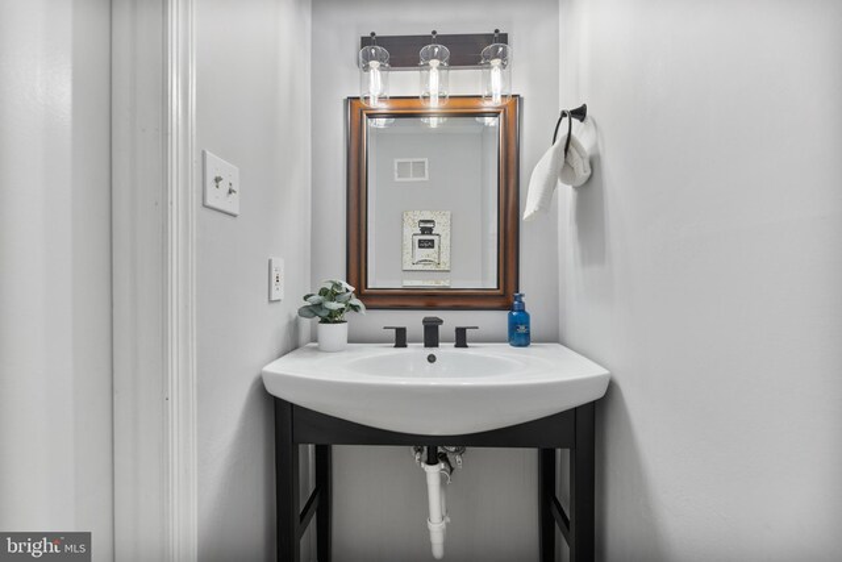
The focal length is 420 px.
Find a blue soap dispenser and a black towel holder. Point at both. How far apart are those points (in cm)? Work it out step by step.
Blue soap dispenser: pixel (519, 323), depth ≈ 122.6 cm
Black towel holder: pixel (570, 123), depth ≈ 101.1 cm
Offset across the image ≈ 50.5 cm
Depth offset = 122.6 − 101.1 = 21.5 cm
Distance = √(offset across the image² + depth offset²) = √(50.5² + 21.5²) = 54.9 cm
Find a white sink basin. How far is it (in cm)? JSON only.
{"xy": [437, 386], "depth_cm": 82.9}
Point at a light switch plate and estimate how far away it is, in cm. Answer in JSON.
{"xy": [221, 184], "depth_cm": 83.3}
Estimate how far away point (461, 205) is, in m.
1.313
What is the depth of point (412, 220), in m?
1.318
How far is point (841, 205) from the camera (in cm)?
51.5
